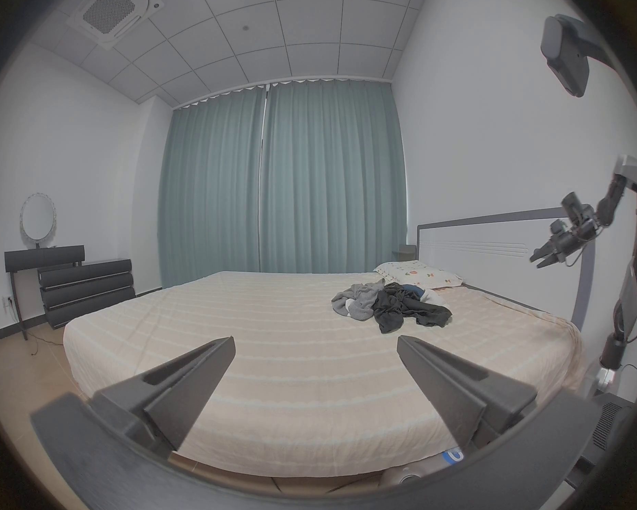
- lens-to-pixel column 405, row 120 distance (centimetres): 165
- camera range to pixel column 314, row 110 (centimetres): 181
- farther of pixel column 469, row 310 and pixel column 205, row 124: pixel column 205, row 124
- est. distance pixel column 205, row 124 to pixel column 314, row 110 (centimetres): 153
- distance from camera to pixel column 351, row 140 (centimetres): 185
